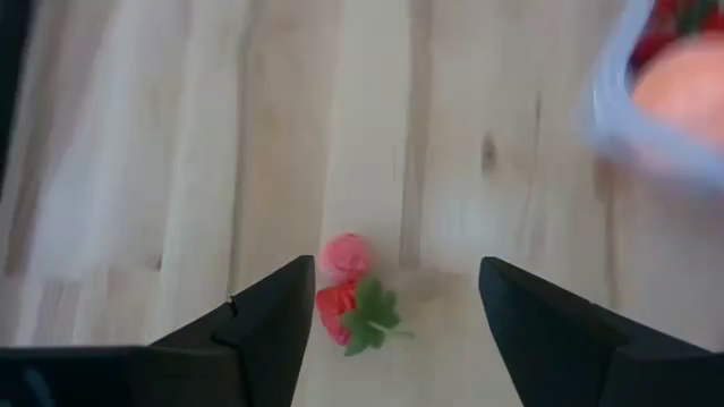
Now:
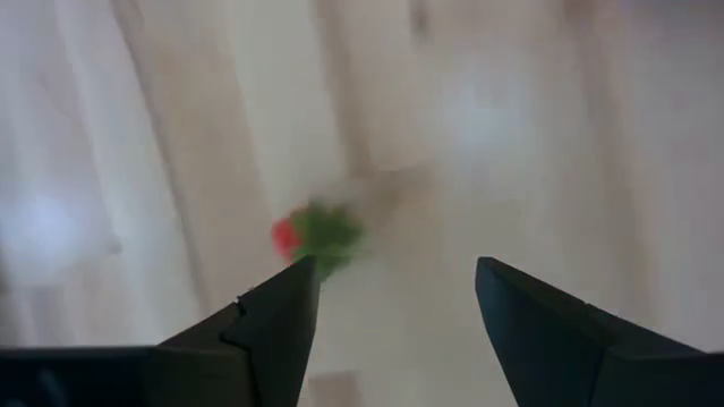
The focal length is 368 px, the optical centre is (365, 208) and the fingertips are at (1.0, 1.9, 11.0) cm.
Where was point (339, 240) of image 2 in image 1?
[379, 322]
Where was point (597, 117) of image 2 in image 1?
[609, 269]
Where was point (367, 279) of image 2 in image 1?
[392, 362]
